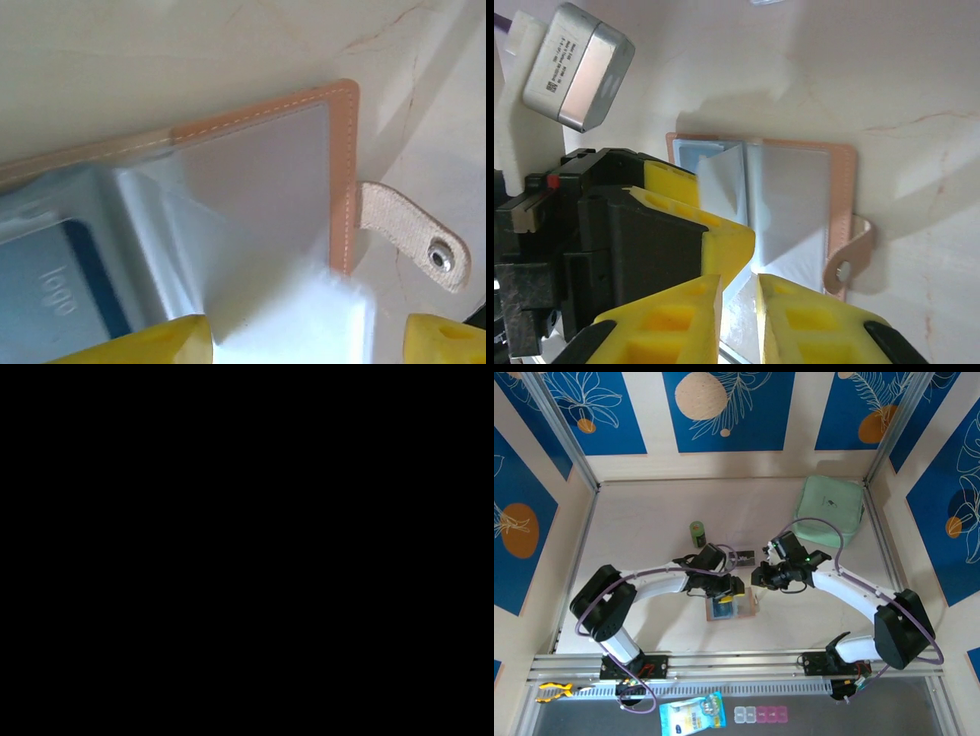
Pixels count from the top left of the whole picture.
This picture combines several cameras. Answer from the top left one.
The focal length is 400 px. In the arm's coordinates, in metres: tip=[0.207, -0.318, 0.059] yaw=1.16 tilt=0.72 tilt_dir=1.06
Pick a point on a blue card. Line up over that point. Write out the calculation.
Blue card: pixel (48, 283)
Going straight down, the gripper lands at: (295, 323)
Gap right in the image ≈ -0.042 m
Gap up in the image ≈ 0.023 m
Image right, in the arm's axes = (cos(yaw), sin(yaw)) = (cos(1.16), sin(1.16)) = (0.399, 0.917)
Image up, in the arm's axes = (-sin(yaw), cos(yaw)) = (-0.917, 0.399)
Move = gap right * image right + gap up * image up = -0.042 * (0.399, 0.917) + 0.023 * (-0.917, 0.399) = (-0.038, -0.029) m
New position = tip + move = (0.207, -0.318) + (-0.038, -0.029) = (0.169, -0.347) m
Distance to move = sqrt((-0.038)^2 + (-0.029)^2) = 0.048 m
Lined up before the move (within 0.02 m)? 0.048 >= 0.02, so no
